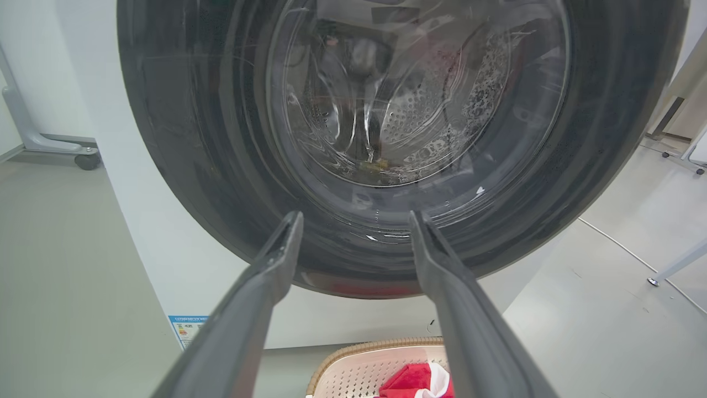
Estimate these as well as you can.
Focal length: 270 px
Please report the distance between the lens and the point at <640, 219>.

Estimated at 136.2 centimetres.

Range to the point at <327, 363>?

Somewhere near 39.3 centimetres.

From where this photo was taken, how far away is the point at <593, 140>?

Its depth is about 29.8 centimetres.

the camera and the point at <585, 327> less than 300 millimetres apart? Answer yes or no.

no

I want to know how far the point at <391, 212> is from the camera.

Maybe 35.7 centimetres.

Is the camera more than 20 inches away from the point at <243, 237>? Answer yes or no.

no

